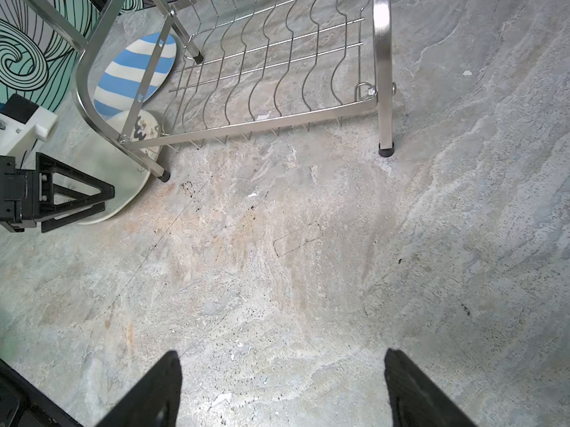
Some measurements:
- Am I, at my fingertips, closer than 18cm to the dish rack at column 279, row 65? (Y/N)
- N
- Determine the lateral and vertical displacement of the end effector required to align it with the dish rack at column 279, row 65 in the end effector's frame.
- right by 0.3cm and up by 9.2cm
